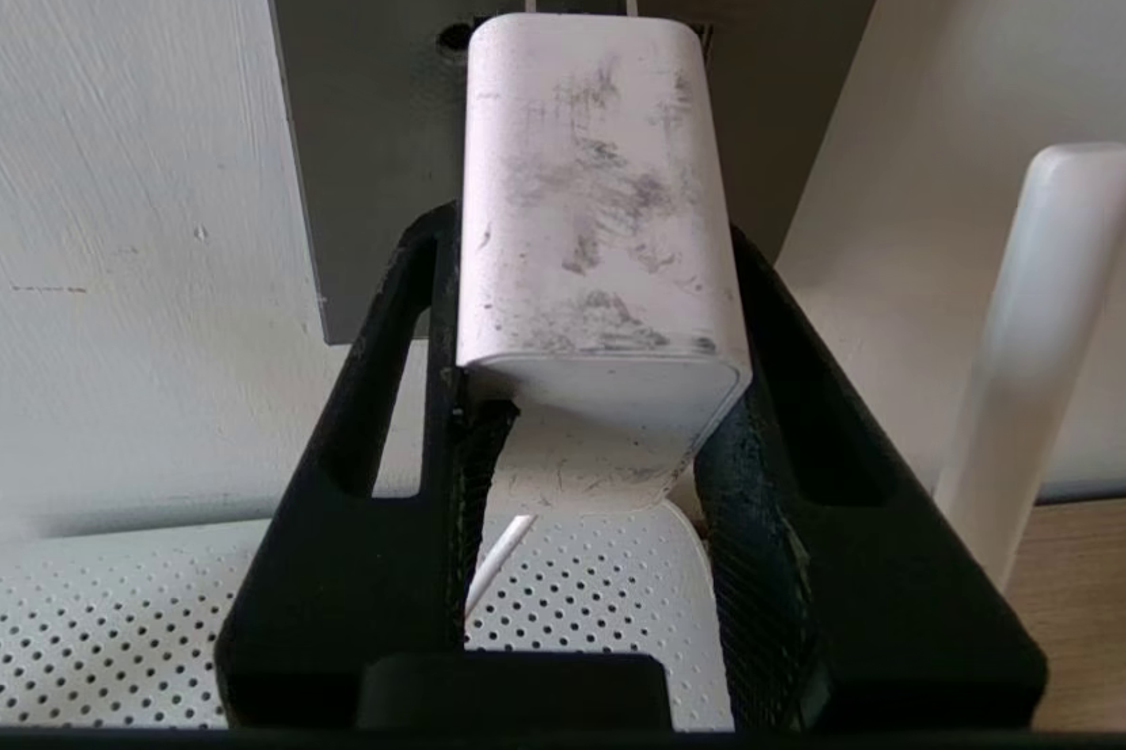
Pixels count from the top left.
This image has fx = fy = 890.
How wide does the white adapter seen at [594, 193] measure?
About 3.0 cm
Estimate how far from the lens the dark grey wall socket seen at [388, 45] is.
About 12.8 cm
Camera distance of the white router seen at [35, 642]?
About 20.3 cm
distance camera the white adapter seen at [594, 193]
About 10.1 cm
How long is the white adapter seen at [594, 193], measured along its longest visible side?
About 5.2 cm
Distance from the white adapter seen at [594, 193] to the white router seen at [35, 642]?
About 18.3 cm
